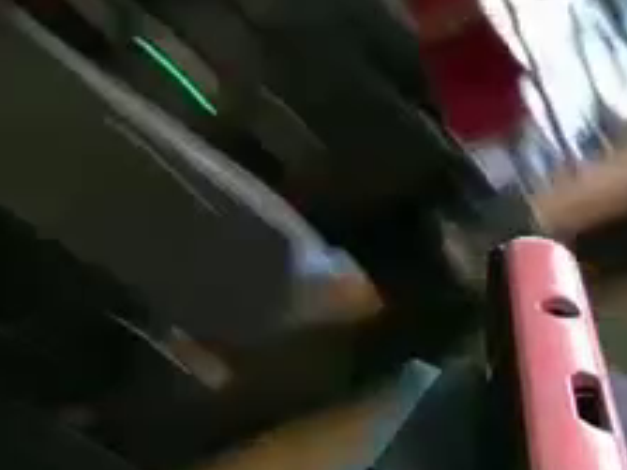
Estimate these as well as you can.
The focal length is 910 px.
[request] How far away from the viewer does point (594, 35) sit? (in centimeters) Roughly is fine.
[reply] Around 299 cm.
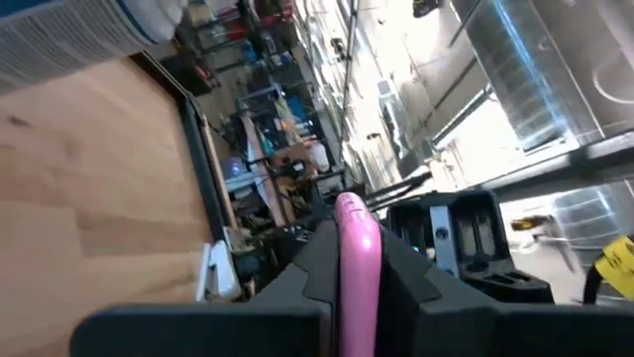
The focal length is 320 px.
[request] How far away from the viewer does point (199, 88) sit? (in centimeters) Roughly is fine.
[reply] Around 285 cm.
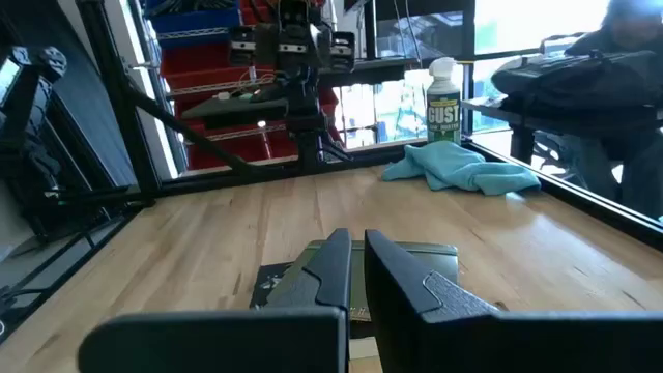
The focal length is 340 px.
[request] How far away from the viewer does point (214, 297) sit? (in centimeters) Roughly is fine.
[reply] Around 38 cm.
